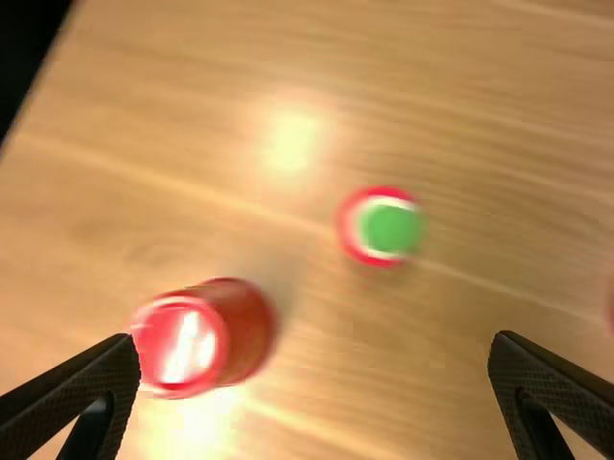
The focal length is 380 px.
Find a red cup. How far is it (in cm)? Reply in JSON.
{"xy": [203, 335], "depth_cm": 22.3}
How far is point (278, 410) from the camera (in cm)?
31.9
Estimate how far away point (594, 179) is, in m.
0.341
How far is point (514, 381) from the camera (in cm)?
7.2
